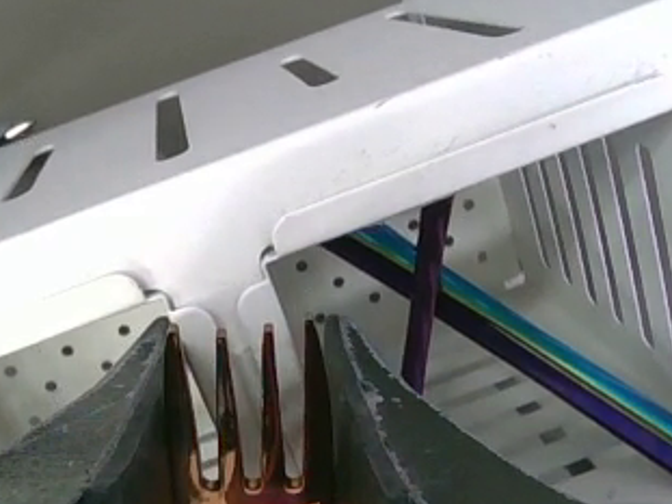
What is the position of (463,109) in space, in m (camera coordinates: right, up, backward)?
(0.019, 0.022, -0.131)

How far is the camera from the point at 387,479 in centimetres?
8.2

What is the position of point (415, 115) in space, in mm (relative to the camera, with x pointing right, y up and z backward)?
(12, 21, -130)

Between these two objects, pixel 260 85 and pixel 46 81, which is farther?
pixel 46 81

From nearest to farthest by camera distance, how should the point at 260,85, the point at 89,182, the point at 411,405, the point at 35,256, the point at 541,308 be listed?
1. the point at 411,405
2. the point at 35,256
3. the point at 89,182
4. the point at 260,85
5. the point at 541,308

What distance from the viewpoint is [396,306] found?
0.901 ft

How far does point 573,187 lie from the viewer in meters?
0.202

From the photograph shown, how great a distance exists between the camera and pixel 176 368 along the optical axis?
4.51 inches

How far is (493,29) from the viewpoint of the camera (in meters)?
0.157

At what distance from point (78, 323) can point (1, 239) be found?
1.8 cm

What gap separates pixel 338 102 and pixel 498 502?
0.270 feet

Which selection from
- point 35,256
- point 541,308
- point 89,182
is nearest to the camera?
point 35,256

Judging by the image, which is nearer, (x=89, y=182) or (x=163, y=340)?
(x=163, y=340)

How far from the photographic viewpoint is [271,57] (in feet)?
0.806

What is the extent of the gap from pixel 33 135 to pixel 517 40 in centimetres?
17.9

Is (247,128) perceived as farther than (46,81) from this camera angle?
No

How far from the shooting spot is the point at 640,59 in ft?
0.440

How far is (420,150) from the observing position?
132 mm

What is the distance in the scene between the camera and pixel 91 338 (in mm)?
245

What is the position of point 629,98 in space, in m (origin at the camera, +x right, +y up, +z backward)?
(0.046, 0.024, -0.134)

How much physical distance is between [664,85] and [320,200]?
5.7cm

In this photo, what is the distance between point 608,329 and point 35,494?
0.163m
